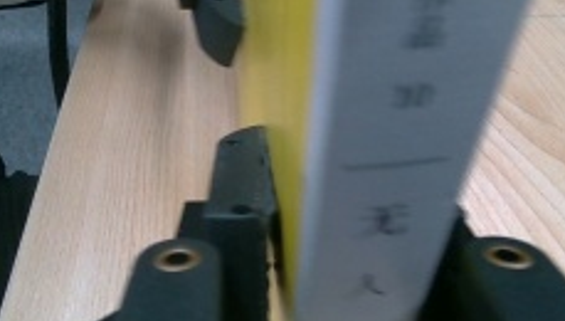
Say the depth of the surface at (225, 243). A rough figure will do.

About 8cm.

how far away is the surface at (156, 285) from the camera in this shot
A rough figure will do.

About 7cm.

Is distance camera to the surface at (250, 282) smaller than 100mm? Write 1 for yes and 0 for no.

1

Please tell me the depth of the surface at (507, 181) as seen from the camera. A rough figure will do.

About 25cm.

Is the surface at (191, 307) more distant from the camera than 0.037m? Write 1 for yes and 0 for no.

1

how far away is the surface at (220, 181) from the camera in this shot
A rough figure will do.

About 9cm.

